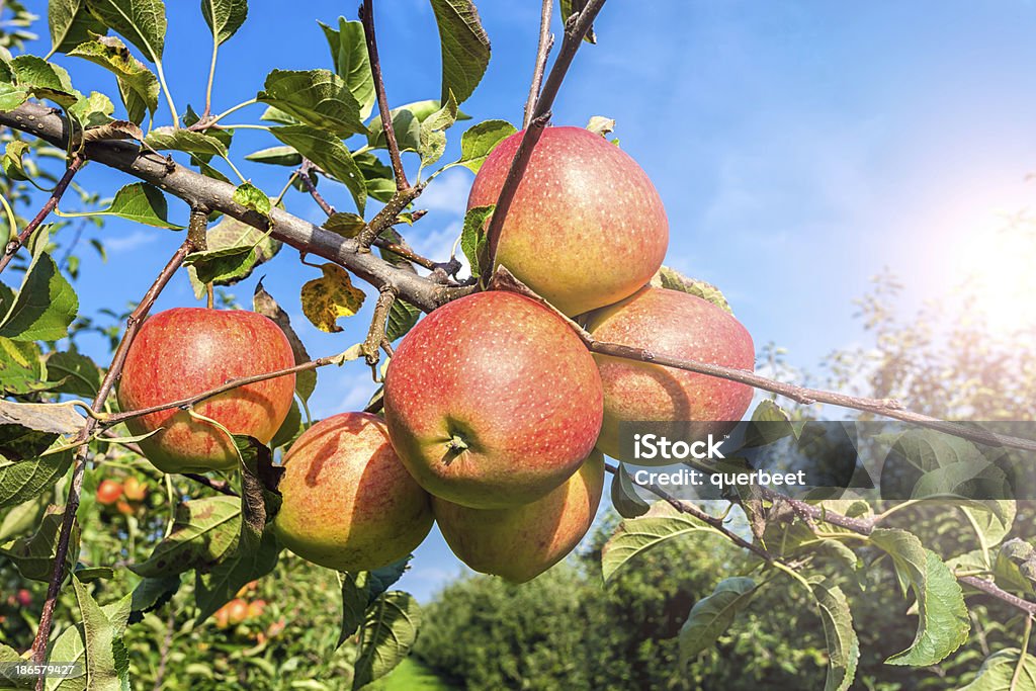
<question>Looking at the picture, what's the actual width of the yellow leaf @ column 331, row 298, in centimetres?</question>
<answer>about 2.8 centimeters</answer>
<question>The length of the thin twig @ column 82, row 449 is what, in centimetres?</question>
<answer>about 17.5 centimeters</answer>
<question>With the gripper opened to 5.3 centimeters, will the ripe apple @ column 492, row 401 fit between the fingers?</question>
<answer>nope</answer>
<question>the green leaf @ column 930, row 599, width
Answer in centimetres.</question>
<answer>about 4.1 centimeters</answer>
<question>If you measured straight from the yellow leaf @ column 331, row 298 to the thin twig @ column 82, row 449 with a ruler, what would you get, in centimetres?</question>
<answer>about 14.0 centimeters</answer>
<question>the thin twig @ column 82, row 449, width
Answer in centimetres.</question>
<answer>about 0.4 centimeters</answer>
